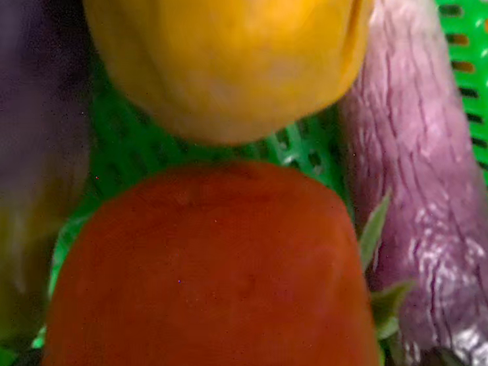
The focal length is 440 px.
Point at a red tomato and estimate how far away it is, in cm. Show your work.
Location: (207, 301)
Opposite edges: (43, 352), (380, 352)
Size in pixels = 380 − 43 = 337 px
Real size ≈ 5.4 cm
Distance from the camera = focal length × real size / size in pixels = 440 × 5.4 / 337 = 7.1 cm
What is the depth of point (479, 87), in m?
0.11
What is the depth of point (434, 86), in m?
0.10
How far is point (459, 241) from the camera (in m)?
0.11
